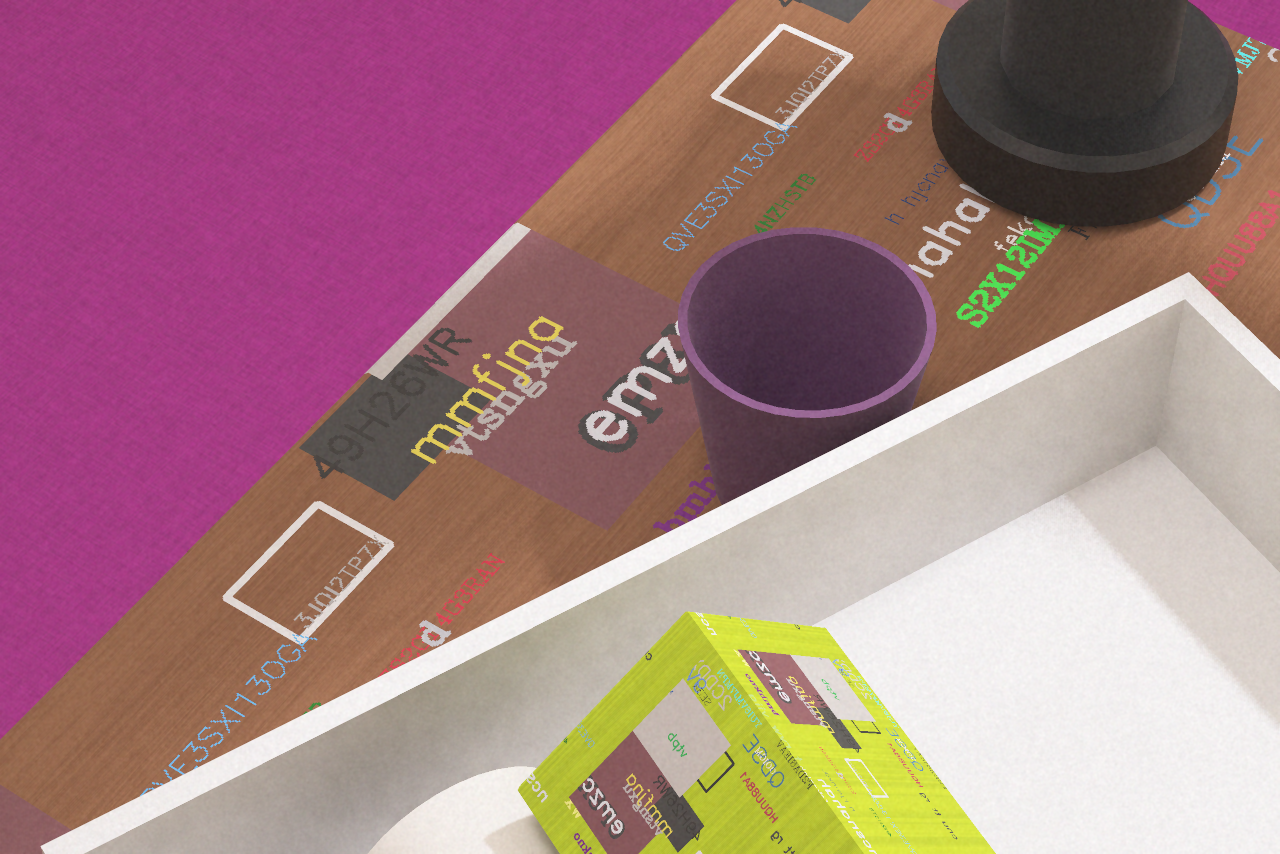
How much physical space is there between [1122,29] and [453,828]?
38.8cm

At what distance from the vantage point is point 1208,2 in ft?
7.592

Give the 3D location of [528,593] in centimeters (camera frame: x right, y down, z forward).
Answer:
(-3.6, 5.4, 95.7)

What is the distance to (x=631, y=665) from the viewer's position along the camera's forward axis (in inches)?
35.42

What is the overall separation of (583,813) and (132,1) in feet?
5.383

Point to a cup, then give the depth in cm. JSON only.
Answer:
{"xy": [799, 349], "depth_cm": 98.5}

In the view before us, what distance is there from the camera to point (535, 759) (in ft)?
2.970

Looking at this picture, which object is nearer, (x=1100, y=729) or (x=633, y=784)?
(x=633, y=784)

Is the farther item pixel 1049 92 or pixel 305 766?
pixel 1049 92

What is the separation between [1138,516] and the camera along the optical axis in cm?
97.3

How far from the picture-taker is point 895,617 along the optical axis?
3.106 ft

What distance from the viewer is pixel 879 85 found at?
1.112 metres

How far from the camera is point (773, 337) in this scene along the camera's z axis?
0.980m

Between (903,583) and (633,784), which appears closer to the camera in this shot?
(633,784)

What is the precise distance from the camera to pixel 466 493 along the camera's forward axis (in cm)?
98.5

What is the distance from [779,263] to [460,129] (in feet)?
4.229

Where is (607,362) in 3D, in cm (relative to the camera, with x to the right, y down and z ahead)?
(-1.1, -2.2, 102.2)

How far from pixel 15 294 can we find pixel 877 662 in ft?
4.276
